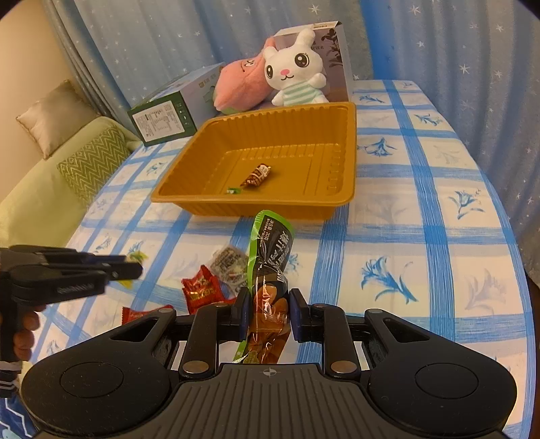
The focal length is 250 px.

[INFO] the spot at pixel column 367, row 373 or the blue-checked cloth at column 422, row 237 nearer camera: The spot at pixel column 367, row 373.
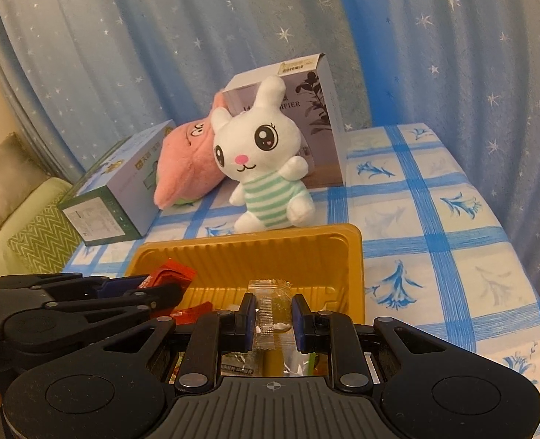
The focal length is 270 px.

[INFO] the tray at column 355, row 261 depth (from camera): 217 millimeters.
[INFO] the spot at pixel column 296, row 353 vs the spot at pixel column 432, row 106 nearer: The spot at pixel column 296, row 353.
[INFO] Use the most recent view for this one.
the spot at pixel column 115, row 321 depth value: 117 millimeters.
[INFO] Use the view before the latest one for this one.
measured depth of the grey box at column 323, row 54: 409 millimeters.
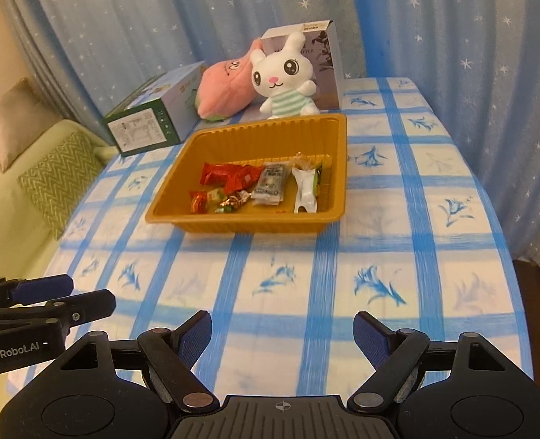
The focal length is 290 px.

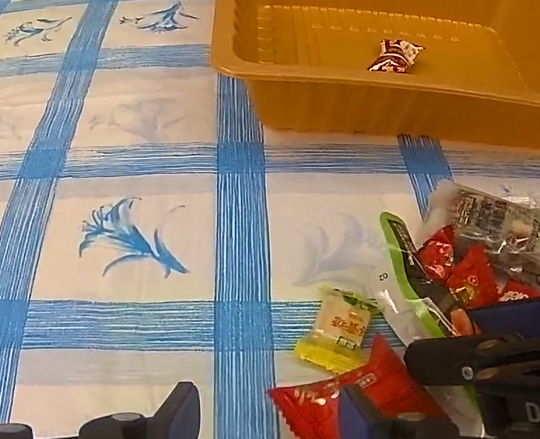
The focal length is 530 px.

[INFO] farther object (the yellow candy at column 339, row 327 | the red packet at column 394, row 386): The yellow candy.
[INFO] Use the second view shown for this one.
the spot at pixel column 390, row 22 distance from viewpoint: 382 millimeters.
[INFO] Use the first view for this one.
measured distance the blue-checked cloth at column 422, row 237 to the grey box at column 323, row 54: 406 millimeters.
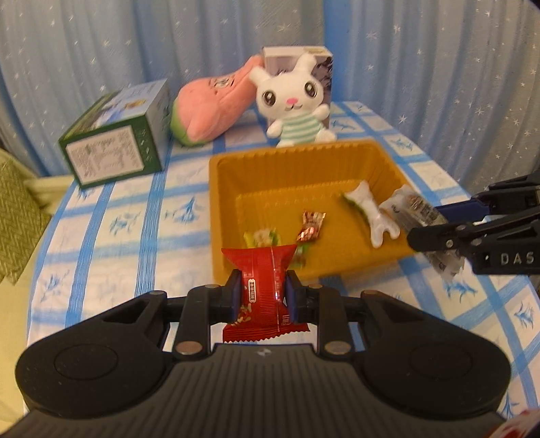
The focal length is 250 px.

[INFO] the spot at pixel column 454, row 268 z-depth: 153 millimeters.
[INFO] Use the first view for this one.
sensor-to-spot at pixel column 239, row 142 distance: 442 millimeters.
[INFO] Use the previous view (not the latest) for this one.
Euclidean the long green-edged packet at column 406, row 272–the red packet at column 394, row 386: 49 millimeters.
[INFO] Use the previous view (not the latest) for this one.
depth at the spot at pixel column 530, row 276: 247 millimeters.
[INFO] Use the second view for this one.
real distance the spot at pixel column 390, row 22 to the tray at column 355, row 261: 466 millimeters.
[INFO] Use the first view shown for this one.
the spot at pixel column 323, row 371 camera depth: 58 millimeters.
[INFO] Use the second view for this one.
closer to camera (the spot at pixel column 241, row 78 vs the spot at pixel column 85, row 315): The spot at pixel column 85, row 315.
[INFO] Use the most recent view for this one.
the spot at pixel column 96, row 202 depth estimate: 405 millimeters.
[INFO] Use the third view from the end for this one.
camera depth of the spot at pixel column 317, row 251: 357 millimeters.
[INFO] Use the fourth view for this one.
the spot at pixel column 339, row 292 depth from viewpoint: 246 millimeters.
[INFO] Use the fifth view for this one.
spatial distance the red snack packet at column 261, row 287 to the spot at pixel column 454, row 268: 145 millimeters.
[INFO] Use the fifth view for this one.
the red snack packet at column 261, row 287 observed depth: 138 millimeters.
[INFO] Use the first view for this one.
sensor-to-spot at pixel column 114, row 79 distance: 1014 millimeters.
